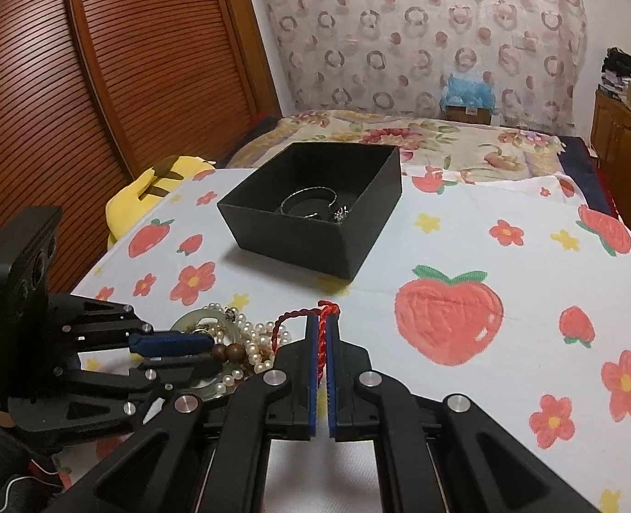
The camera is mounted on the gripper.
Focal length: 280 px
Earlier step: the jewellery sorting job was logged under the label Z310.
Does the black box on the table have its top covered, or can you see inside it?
The black box is open at the top, so you can see inside it.
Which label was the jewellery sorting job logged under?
Label Z310
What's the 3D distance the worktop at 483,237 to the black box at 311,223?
About 0.152 m, straight-line.
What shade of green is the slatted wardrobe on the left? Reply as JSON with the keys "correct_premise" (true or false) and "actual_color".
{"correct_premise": false, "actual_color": "reddish brown"}
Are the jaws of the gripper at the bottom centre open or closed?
Closed, on a red cord
